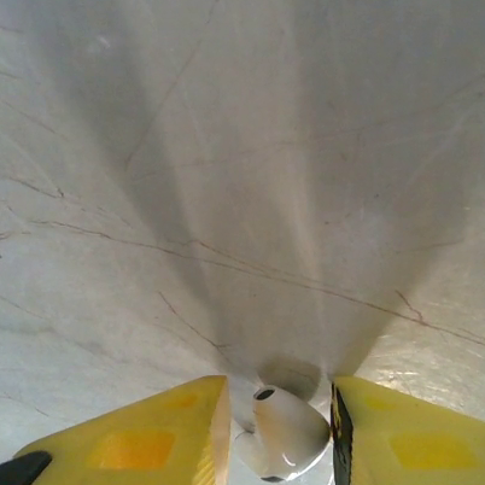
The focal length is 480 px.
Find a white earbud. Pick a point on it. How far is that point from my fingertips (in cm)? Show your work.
Where the fingertips would meet: pixel (279, 401), depth: about 9.3 cm
White earbud: pixel (290, 440), depth: about 8.6 cm
Forward = object depth - fingertip depth = 8.6 - 9.3 = -0.7 cm
Right of the fingertips: about 0.2 cm
Down from the fingertips: about 0.5 cm
Total distance = sqrt(forward^2 + right^2 + down^2) = sqrt((-0.7)^2 + 0.2^2 + 0.5^2) = 0.9 cm
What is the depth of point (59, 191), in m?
0.075
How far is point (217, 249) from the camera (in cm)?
7.5
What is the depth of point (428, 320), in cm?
7.4
